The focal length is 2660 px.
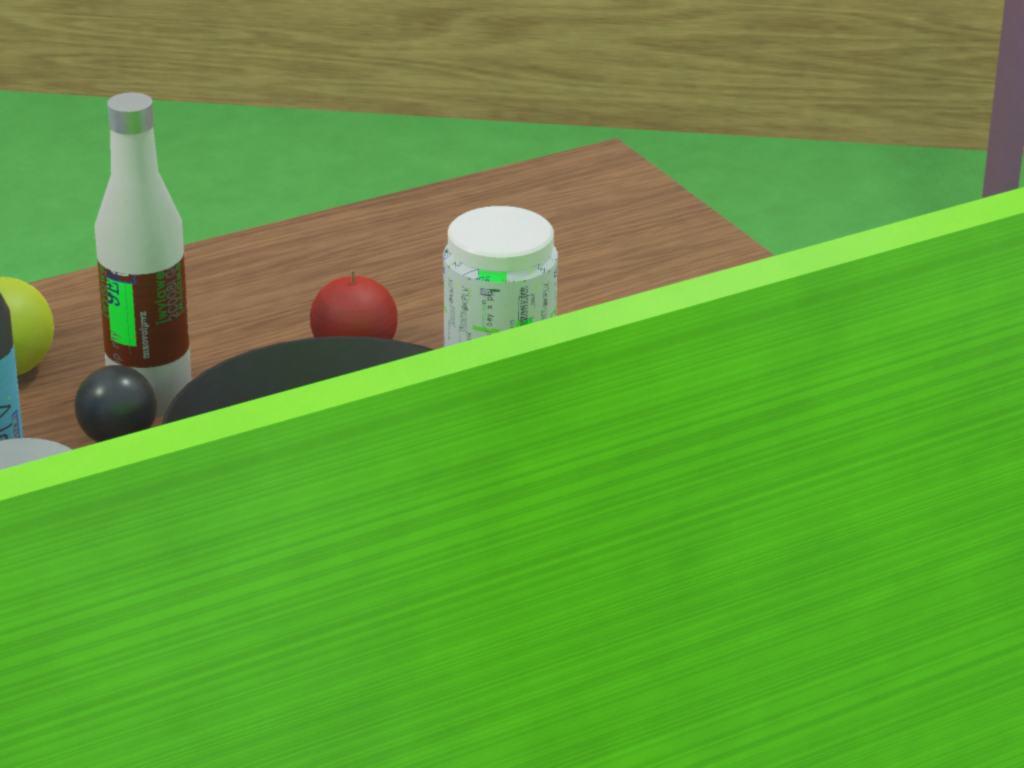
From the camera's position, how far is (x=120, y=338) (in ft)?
6.10

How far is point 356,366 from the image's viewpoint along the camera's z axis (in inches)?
74.70

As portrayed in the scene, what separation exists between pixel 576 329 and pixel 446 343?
77.6 centimetres

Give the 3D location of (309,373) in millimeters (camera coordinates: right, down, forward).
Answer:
(-144, -7, 1895)

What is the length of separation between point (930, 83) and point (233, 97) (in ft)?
3.82

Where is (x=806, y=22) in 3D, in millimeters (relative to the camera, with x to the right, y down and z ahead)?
(477, -585, 4313)

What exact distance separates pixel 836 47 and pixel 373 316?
2.54 m

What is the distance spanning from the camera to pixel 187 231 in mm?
4121

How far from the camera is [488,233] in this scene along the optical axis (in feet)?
6.13

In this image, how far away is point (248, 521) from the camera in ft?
3.56

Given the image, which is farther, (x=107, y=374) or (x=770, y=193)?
(x=770, y=193)

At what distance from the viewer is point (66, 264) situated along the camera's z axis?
4027mm

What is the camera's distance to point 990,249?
1231 millimetres

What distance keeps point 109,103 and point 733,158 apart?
2648 mm

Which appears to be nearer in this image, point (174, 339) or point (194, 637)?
point (194, 637)

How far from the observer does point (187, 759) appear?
112.9 cm

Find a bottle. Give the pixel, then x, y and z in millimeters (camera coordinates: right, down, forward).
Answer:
(142, 257), at (-253, -87, 1824)
